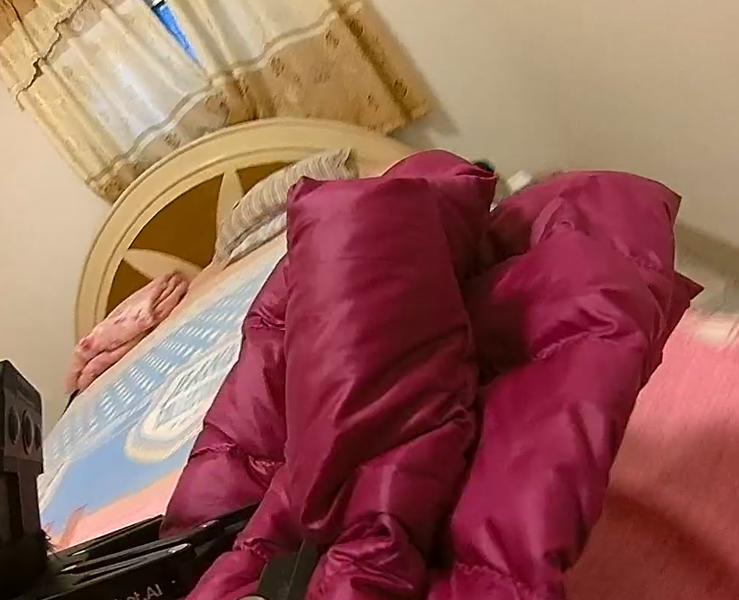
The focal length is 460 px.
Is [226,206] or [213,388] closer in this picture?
[213,388]

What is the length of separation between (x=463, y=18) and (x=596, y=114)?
74.1 centimetres

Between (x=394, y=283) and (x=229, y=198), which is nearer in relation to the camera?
(x=394, y=283)

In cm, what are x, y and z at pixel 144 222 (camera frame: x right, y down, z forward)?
(-99.1, -38.8, 187.7)

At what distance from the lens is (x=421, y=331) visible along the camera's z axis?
0.09 meters

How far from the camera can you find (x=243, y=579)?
0.281 feet

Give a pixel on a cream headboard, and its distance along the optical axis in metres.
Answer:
[152,222], 1.883 metres

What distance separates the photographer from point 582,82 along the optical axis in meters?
1.41

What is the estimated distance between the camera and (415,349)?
9.1 centimetres

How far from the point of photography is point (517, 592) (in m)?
0.06

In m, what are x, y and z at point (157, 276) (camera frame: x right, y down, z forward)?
(-0.961, -0.144, 1.966)

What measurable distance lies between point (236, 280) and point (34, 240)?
1.44m

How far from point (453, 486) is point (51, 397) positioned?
2755 mm

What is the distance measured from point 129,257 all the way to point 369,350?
84.53 inches

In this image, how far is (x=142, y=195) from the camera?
1841mm

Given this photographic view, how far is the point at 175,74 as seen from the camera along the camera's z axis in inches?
67.11

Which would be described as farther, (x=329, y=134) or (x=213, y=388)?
(x=329, y=134)

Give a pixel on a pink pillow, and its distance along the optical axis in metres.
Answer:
[129,327], 1.498 metres

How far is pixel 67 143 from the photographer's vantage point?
1723 mm
